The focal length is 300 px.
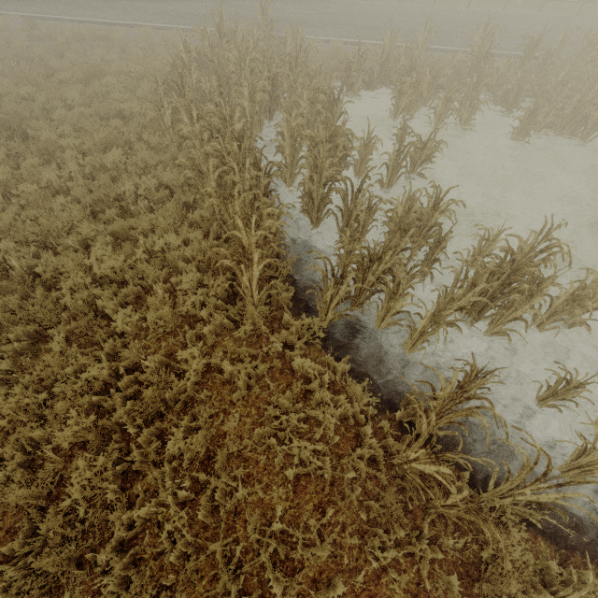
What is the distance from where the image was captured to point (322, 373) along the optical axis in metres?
5.03

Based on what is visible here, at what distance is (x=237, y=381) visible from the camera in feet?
15.4

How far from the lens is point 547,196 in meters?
8.91

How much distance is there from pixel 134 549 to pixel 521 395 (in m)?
6.13

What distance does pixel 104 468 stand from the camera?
423 centimetres

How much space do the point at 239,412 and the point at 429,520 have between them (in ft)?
9.44

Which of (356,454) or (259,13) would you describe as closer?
(356,454)

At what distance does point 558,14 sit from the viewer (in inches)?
688

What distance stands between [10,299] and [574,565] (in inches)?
367

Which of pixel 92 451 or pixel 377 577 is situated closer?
pixel 377 577

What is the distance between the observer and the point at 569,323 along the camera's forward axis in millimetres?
5797

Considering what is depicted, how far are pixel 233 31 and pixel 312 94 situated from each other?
18.3 feet

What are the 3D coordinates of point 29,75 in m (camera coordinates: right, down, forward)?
(-9.51, -7.89, 10.55)

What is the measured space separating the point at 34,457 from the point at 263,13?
16.0 metres

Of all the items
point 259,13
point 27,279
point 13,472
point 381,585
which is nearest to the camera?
point 381,585

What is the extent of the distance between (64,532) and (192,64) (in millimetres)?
11603

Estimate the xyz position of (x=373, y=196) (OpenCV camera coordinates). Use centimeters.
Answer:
(148, -203, 595)

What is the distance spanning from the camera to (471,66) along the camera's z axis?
11203 mm

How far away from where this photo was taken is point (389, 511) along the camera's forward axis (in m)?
3.76

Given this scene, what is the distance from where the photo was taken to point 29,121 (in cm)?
934

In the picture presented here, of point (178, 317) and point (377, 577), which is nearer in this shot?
point (377, 577)

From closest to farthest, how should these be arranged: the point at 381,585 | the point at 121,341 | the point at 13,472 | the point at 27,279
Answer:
the point at 381,585 → the point at 13,472 → the point at 121,341 → the point at 27,279

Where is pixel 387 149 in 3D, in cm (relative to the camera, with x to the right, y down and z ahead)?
(299, -505, 1013)
